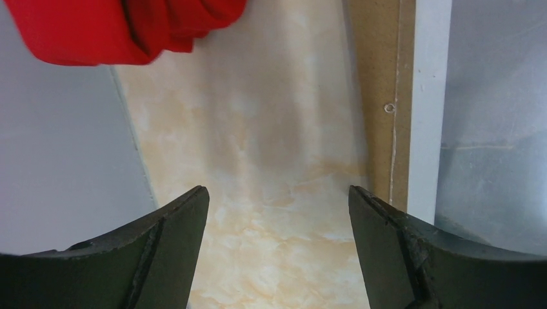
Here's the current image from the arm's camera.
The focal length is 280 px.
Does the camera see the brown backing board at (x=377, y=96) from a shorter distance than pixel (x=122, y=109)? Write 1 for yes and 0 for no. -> 1
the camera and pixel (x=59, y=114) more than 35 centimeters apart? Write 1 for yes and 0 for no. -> 0
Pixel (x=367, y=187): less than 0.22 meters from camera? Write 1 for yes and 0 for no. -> 1
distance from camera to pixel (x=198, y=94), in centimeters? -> 16.5 centimeters
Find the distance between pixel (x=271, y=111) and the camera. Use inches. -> 6.0 inches
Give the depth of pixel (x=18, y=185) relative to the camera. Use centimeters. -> 17.4 centimeters
